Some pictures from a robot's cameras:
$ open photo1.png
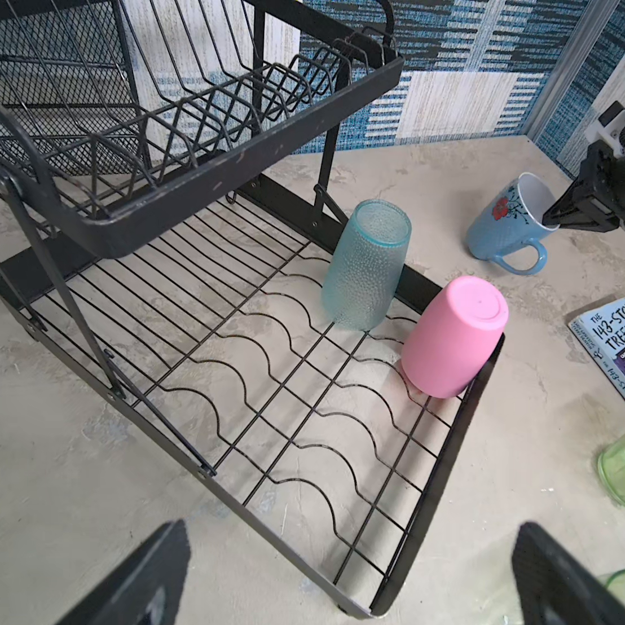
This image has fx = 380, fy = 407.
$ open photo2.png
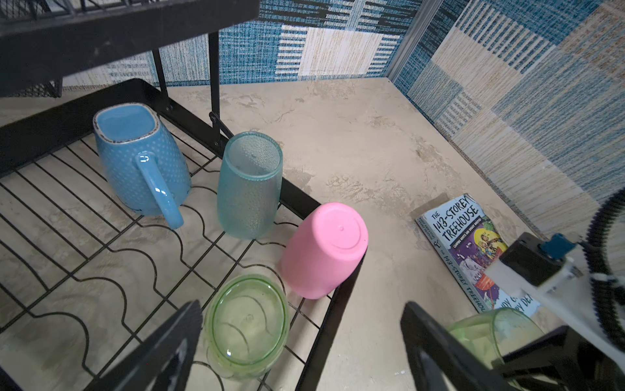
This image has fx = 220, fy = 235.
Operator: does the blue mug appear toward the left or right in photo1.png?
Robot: right
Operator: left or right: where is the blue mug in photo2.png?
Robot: left
